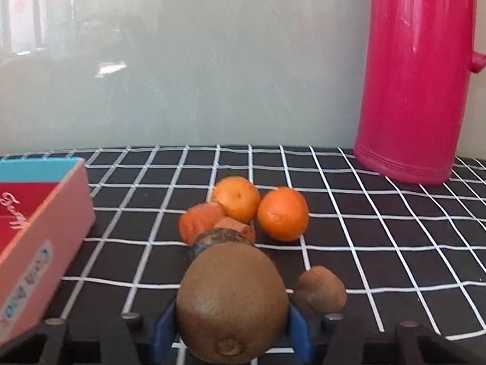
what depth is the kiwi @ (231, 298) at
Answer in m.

0.108

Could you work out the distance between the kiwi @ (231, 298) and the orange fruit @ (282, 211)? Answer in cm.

13.9

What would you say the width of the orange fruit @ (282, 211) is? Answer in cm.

3.8

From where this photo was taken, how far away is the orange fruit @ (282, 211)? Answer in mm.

239

